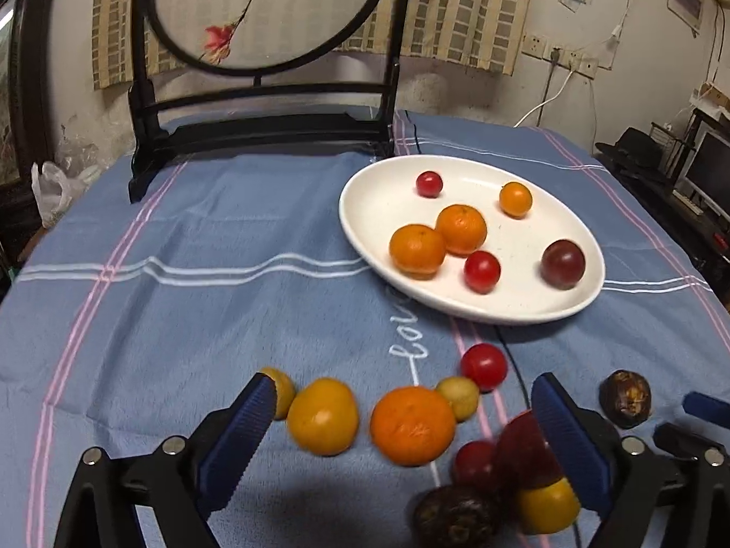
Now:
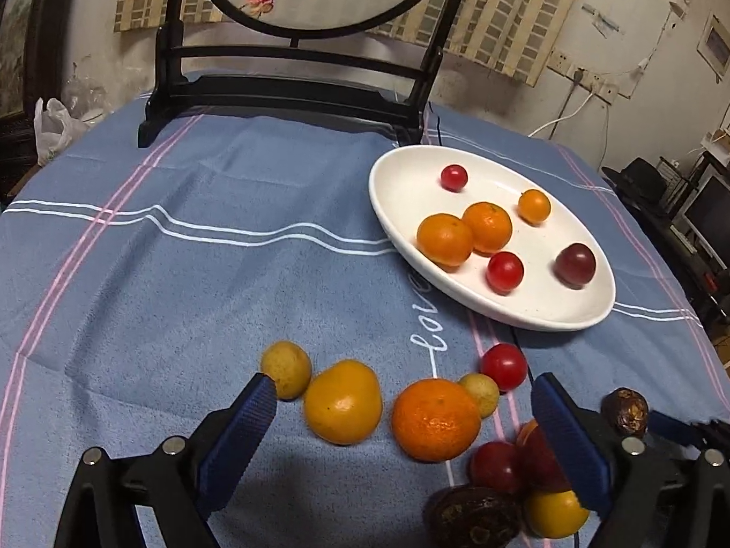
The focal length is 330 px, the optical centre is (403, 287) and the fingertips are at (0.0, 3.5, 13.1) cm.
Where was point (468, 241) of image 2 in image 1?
[439, 247]
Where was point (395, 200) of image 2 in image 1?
[370, 217]
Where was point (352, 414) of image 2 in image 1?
[328, 426]
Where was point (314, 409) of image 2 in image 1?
[296, 426]
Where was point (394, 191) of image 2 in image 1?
[368, 208]
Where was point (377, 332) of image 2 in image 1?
[356, 348]
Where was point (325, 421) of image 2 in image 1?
[305, 435]
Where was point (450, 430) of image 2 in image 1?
[420, 435]
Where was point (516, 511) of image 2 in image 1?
[493, 508]
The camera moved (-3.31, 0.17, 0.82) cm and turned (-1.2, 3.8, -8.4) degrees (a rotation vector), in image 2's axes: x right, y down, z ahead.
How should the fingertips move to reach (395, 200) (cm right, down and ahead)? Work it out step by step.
In image 1: (370, 217)
Lens distortion: small
With the camera's turn undone = (370, 217) rotated by (1.2, -3.8, 8.4) degrees = (359, 203)
Shift in x = 359 - 395 = -36 px
Pixels from centre = 359 - 403 = -44 px
Depth = (focal length * move right - pixels from centre * move ahead) / shift = (330 * (-3.31) - (-44) * 0.82) / (-36) = (-1092.3 - (-36.08)) / (-36) = -1056.22 / (-36) = 29.3 cm
Right of the camera ≈ -0.7 cm
Down from the camera ≈ -7.9 cm
Offset = (right, down, depth) - fingertips = (-0.7, -7.9, 29.3) - (0.0, 3.5, 13.1) = (-0.7, -11.4, 16.2) cm
Between the fingers? no
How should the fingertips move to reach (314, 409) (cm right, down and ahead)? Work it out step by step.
In image 1: (296, 426)
Lens distortion: too large to triangulate
Depth by eye ≈ 13.6 cm
Right of the camera ≈ -3.9 cm
Down from the camera ≈ 5.4 cm
Offset = (right, down, depth) - fingertips = (-3.9, 5.4, 13.6) - (0.0, 3.5, 13.1) = (-3.9, 1.9, 0.5) cm
Between the fingers? no
